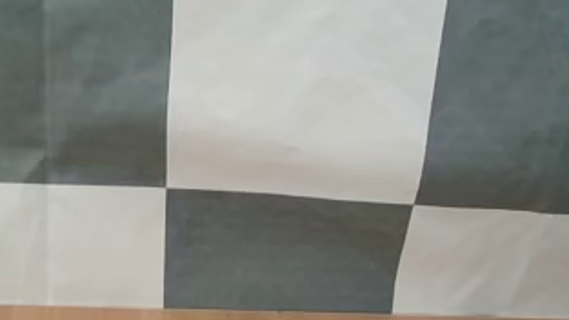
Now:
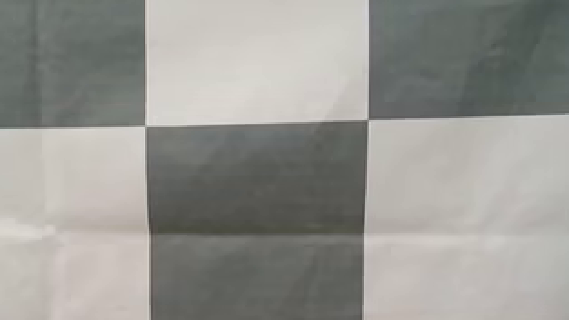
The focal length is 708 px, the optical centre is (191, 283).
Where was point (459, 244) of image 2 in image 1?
out of view
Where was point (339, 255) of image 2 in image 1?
out of view
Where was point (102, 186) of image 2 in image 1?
out of view
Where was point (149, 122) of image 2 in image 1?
out of view
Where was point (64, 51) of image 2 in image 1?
out of view
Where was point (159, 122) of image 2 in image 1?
out of view
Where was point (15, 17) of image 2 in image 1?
out of view
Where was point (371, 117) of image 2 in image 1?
out of view
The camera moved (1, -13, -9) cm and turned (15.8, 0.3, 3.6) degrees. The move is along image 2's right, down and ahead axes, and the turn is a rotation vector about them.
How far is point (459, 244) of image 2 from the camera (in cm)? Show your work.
Match in image 1: out of view, so can't triangulate
Depth by eye ~ 50.6 cm
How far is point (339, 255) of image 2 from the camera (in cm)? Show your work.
Match in image 1: out of view, so can't triangulate
Depth by eye ~ 51.2 cm
